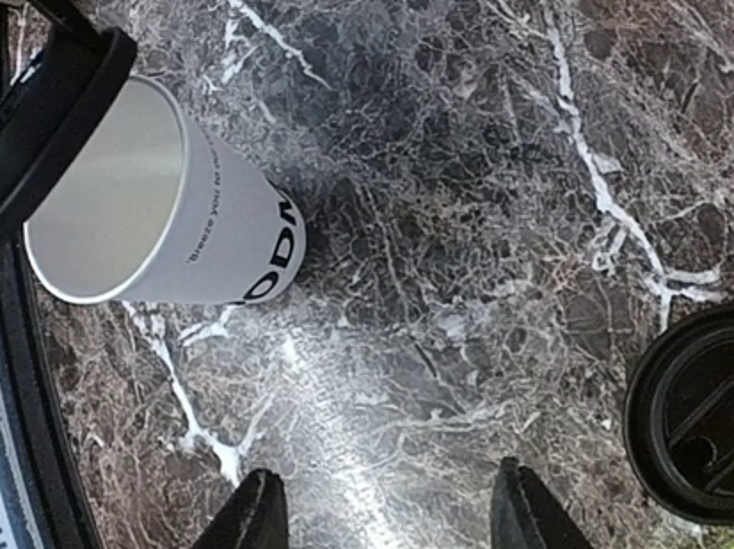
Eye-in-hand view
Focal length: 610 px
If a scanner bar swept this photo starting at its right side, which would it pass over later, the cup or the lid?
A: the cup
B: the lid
B: the lid
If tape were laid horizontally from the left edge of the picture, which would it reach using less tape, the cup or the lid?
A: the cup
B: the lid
B: the lid
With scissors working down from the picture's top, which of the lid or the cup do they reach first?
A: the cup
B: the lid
B: the lid
